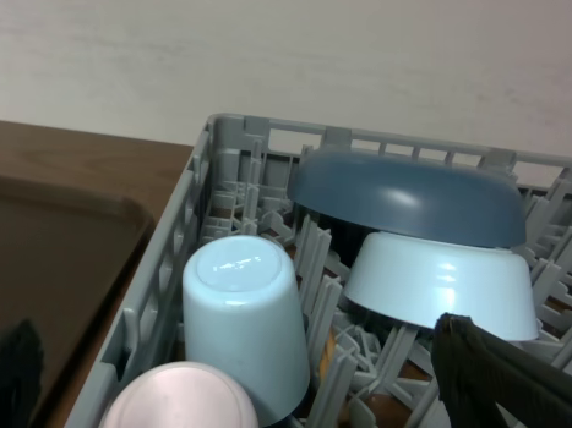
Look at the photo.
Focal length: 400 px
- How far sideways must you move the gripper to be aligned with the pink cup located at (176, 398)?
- left: 1.8 centimeters
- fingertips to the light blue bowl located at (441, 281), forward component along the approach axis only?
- 11.9 centimeters
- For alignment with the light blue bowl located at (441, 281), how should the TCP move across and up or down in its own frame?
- right: 12.3 centimeters / down: 6.4 centimeters
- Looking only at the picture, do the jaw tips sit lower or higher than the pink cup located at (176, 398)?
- higher
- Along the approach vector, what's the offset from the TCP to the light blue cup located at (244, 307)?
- 7.0 centimeters
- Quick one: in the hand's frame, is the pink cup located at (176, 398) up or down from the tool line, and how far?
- down: 5.1 centimeters
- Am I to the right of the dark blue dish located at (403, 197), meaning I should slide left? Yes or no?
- no
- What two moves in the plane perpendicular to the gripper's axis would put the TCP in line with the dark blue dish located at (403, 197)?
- right: 12.2 centimeters / down: 3.9 centimeters
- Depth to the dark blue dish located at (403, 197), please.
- 27.7 centimeters
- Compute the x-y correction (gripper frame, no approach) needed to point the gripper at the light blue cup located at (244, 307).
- right: 0.7 centimeters / down: 4.3 centimeters
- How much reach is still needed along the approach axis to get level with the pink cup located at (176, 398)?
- 2.9 centimeters
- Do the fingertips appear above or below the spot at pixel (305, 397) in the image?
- above
